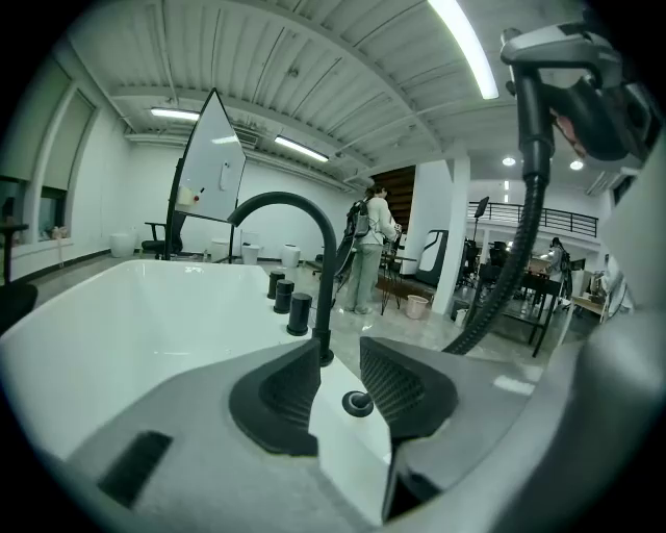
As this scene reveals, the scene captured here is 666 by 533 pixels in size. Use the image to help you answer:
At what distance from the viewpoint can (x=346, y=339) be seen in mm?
1227

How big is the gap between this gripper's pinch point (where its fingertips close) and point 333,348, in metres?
1.13

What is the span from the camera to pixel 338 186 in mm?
4390

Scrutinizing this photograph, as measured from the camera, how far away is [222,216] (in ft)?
4.42

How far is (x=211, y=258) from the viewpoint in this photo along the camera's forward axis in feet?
8.44

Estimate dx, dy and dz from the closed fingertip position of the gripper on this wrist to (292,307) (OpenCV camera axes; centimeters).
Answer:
(-10.1, 3.4, 19.9)

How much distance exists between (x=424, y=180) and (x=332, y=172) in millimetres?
2553

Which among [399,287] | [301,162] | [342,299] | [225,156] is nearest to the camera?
[225,156]

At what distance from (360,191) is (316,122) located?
8.738ft

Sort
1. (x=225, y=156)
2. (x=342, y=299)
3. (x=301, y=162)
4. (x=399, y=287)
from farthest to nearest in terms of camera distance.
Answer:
(x=301, y=162), (x=399, y=287), (x=342, y=299), (x=225, y=156)

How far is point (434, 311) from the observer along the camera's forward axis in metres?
2.17

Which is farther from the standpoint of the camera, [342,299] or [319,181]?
[319,181]

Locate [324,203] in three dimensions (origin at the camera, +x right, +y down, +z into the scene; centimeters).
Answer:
(-42.0, -181.3, 445.6)

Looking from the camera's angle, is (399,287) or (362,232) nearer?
(362,232)

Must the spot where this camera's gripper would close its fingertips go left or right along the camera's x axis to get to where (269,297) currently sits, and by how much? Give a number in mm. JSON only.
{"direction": "left", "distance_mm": 227}

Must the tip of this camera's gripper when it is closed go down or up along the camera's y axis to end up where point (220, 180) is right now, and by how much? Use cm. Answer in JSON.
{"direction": "up", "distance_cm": 81.5}

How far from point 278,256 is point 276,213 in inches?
43.50

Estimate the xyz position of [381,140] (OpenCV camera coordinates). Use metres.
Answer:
(0.806, -2.350, 2.452)

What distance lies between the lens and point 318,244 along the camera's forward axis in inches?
181.80

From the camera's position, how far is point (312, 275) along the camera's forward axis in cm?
329.3

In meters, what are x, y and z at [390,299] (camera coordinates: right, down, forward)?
(0.865, 0.571, 2.500)

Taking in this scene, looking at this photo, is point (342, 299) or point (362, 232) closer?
point (362, 232)

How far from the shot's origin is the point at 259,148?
3.09m

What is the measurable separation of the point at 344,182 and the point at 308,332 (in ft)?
15.49

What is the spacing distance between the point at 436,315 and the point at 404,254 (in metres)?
1.33

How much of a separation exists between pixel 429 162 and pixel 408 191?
87.5cm

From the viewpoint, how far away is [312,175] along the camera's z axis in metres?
3.77
